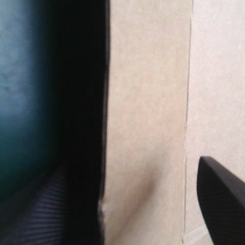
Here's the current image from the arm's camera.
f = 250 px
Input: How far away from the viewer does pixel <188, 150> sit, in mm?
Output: Approximately 185 mm.
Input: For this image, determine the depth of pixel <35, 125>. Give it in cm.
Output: It's about 11.0 cm away.
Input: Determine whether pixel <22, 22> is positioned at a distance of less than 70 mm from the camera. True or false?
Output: false
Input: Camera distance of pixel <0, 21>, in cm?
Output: Depth: 9.3 cm.
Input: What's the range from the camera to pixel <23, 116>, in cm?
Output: Looks like 10.6 cm.
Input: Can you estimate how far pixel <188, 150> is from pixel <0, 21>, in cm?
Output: They're about 14.3 cm apart.
